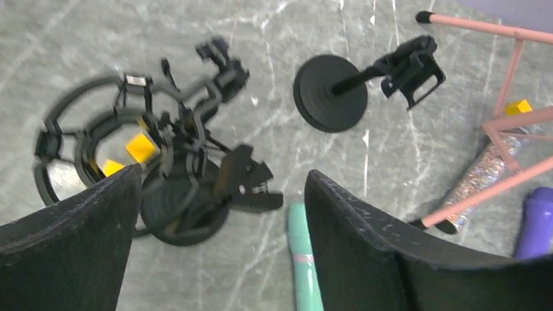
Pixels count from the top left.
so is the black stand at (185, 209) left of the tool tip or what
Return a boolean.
True
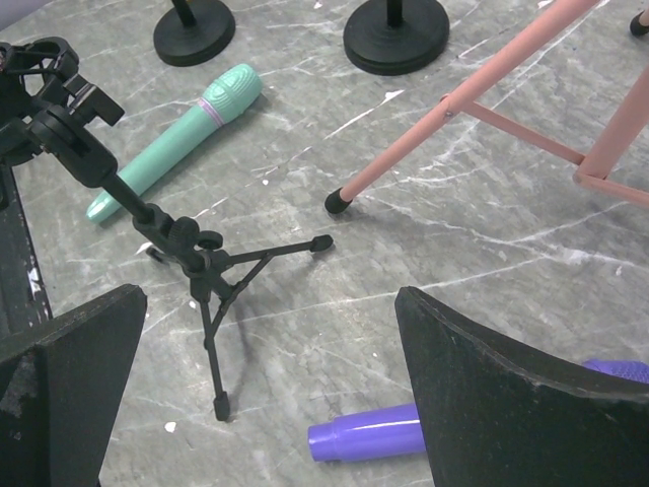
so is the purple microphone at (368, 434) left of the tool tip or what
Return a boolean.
False
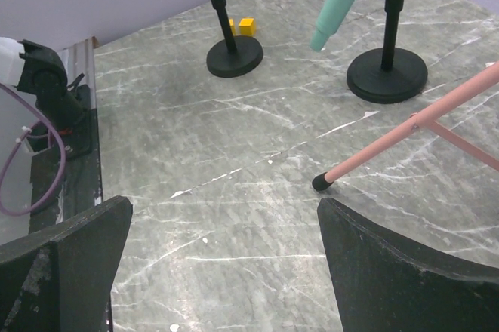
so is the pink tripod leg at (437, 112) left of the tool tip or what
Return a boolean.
False
